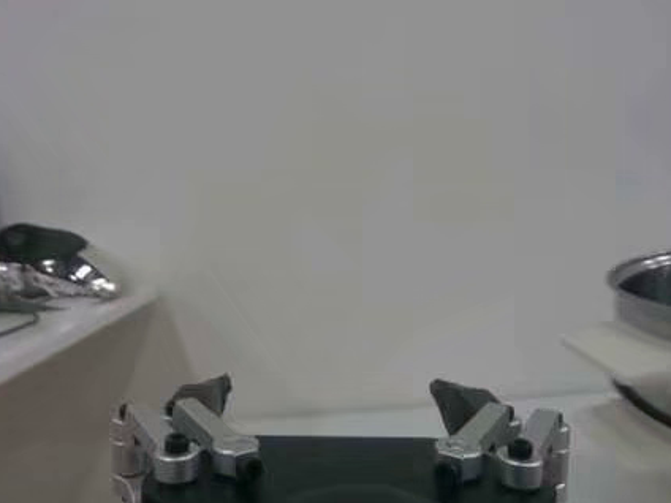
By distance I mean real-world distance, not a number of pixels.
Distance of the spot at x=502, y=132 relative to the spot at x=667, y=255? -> They're about 284 millimetres apart.
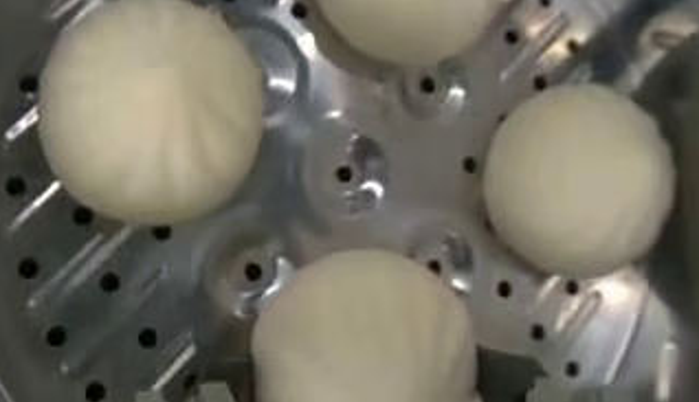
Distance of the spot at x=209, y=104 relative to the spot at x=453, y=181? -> They're about 110 millimetres apart.
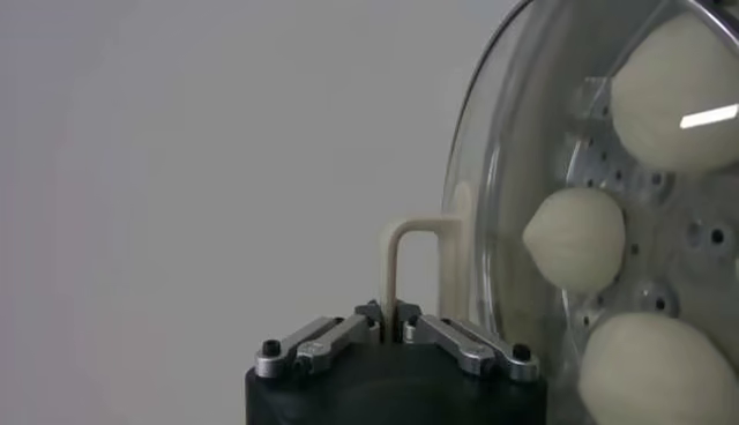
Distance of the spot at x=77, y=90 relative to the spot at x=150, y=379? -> They're about 409 millimetres apart.
